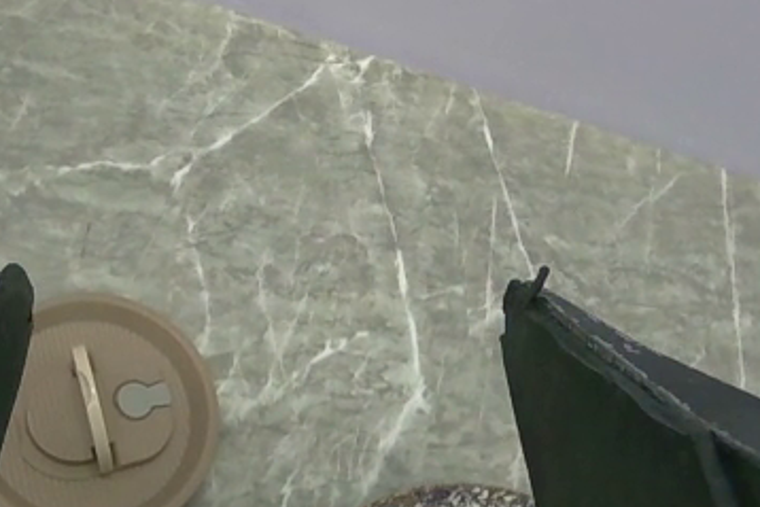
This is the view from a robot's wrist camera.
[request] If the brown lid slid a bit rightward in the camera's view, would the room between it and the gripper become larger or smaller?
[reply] smaller
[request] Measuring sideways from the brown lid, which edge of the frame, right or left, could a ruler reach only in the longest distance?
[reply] right
